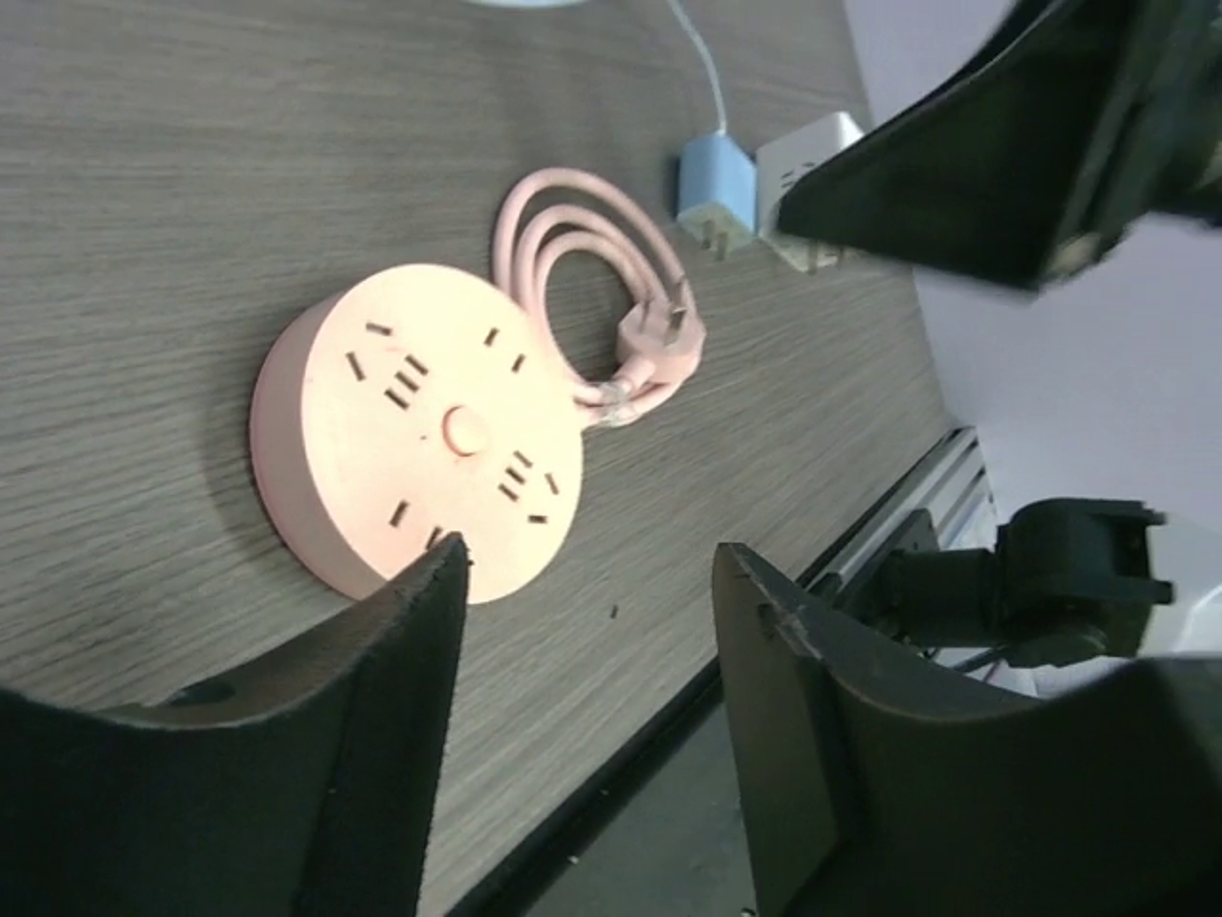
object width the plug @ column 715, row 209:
4cm
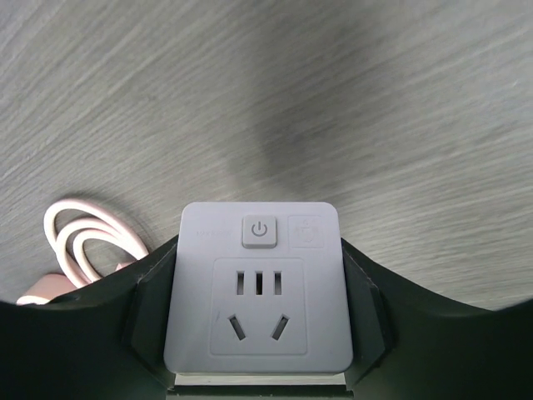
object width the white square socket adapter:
6cm
